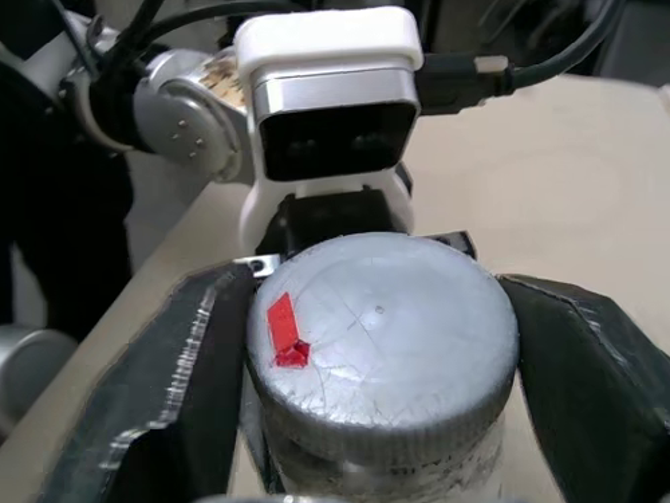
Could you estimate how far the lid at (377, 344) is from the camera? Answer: It's about 8.6 cm away.
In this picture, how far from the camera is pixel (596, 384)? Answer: Estimated at 6.9 cm.
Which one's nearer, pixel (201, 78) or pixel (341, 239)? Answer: Pixel (341, 239) is nearer.
